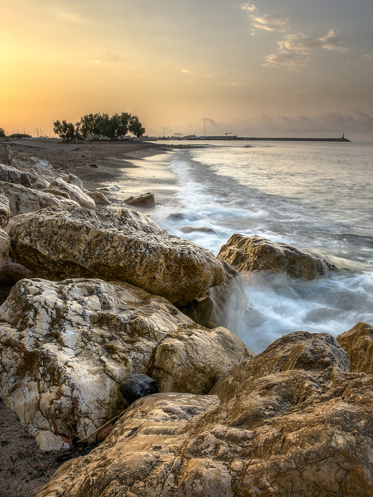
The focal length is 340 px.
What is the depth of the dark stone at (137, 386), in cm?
267.4
